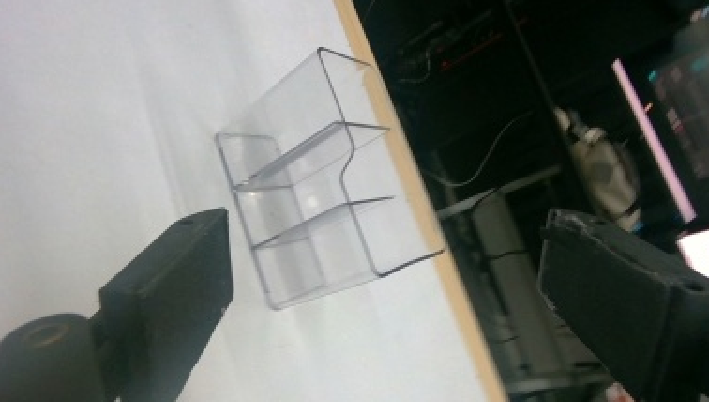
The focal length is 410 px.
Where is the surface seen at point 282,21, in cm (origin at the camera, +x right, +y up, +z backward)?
(-7.0, 17.4, -39.7)

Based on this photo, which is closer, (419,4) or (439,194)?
(419,4)

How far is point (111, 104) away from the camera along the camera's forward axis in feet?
0.744

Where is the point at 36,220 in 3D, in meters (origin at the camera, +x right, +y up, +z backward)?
(-0.141, -0.009, -0.177)

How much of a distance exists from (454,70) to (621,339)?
1.889 meters

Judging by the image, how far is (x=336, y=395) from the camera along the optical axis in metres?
0.273

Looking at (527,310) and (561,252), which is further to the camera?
(527,310)

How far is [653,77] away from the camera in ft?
4.616

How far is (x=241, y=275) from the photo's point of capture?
0.251 meters

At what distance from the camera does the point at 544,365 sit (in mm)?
1540

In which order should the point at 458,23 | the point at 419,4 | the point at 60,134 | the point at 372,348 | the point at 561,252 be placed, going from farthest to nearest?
1. the point at 458,23
2. the point at 419,4
3. the point at 372,348
4. the point at 60,134
5. the point at 561,252

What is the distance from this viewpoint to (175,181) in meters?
0.240

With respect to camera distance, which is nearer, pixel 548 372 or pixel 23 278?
pixel 23 278

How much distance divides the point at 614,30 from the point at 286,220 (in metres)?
1.819

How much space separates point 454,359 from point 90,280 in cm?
33.7

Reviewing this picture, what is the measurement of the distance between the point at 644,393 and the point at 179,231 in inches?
3.58

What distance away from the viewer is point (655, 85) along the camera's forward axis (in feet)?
4.593

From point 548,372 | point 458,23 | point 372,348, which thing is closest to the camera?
point 372,348

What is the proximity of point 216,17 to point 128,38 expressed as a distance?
0.295 feet

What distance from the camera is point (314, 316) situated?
0.284 metres

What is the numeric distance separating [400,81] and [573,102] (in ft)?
2.491

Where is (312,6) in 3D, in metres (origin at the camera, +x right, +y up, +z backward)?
(-0.047, 0.217, -0.457)

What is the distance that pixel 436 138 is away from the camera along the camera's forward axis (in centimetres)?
180.1
